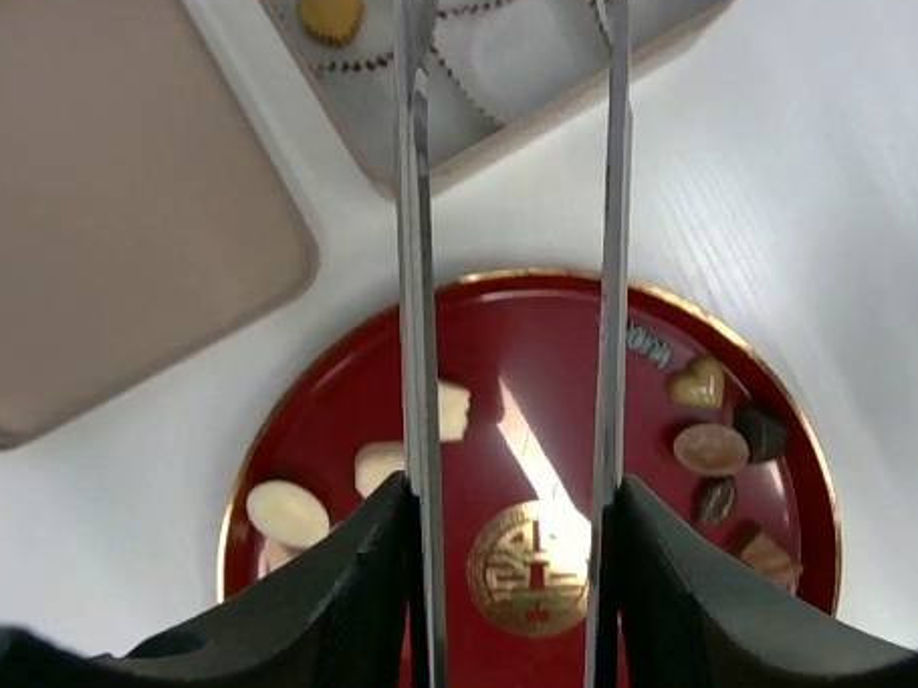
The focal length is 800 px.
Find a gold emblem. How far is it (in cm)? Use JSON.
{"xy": [525, 567], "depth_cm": 40.1}
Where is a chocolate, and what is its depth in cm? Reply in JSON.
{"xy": [763, 430], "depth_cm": 38.2}
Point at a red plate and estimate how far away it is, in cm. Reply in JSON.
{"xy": [517, 329], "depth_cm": 38.6}
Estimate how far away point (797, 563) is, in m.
0.402
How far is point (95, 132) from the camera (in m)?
0.359
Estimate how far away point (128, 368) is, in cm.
37.2
